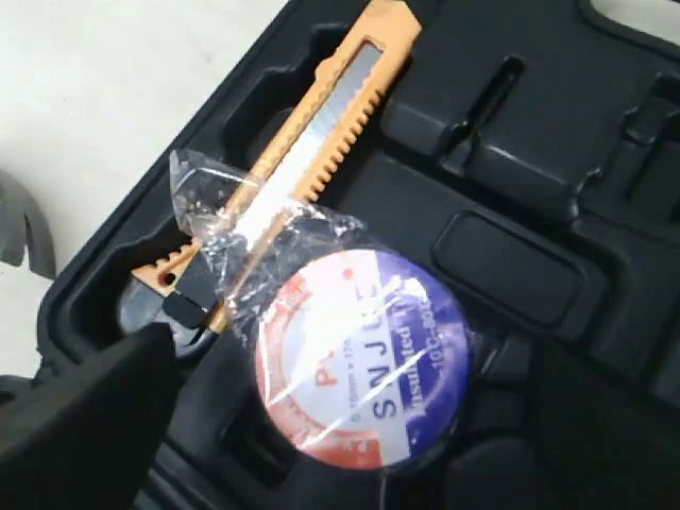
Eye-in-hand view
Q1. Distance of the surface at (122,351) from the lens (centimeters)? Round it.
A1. 10

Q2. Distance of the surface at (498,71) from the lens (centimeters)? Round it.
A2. 16

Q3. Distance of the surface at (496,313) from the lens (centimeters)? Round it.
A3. 15

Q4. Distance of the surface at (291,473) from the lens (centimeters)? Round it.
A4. 13

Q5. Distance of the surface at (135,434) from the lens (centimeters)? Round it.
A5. 10

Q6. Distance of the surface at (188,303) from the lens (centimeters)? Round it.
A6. 16

